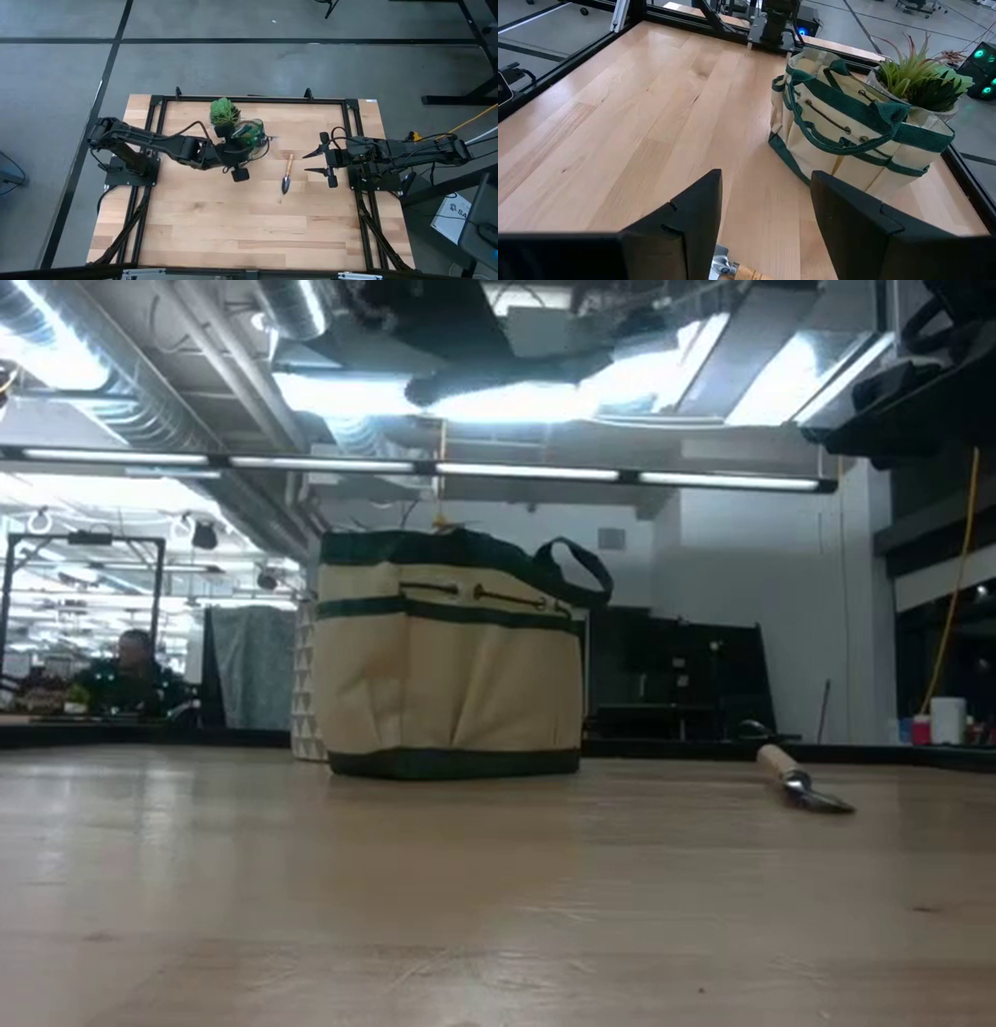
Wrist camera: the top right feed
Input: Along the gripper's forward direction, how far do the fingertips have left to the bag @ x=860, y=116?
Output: 15.3 cm
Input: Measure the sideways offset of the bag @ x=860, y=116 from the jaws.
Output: 10.5 cm right
